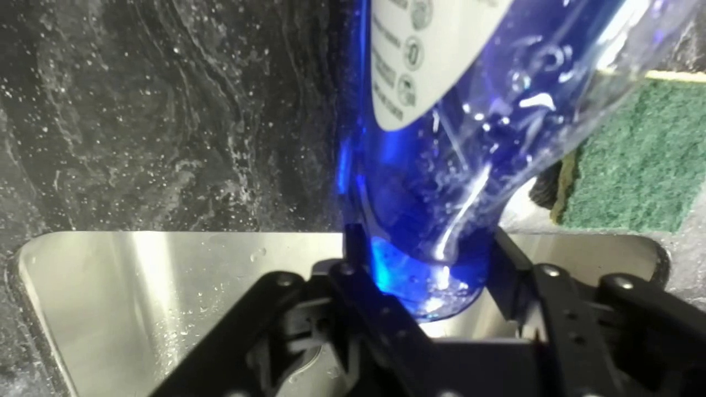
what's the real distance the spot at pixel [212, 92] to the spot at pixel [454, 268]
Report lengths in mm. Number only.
128
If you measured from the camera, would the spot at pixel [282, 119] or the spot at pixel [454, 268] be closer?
spot at pixel [454, 268]
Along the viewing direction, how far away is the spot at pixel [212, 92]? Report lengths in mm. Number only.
181
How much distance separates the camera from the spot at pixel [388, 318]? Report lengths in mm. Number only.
94
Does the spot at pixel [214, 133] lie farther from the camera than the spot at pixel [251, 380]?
yep
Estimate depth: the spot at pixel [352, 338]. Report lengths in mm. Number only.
104
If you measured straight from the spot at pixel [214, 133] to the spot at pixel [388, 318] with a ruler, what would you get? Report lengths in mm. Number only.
135
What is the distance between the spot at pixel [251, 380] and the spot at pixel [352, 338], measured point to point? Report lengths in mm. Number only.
29
